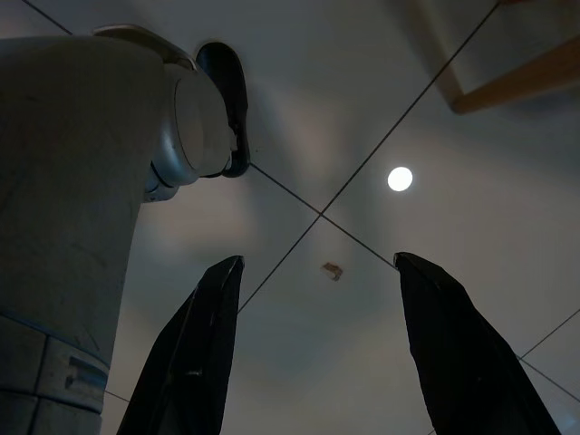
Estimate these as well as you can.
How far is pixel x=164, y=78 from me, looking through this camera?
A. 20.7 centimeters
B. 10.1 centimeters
A

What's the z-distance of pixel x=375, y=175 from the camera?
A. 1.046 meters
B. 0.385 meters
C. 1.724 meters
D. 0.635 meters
D

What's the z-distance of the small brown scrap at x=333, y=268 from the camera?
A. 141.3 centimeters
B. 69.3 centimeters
B

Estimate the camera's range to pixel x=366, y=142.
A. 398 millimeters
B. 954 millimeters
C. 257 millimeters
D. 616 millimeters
D

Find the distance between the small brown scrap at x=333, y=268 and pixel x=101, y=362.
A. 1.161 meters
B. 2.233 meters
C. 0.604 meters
C

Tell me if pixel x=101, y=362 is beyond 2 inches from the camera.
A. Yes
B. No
A

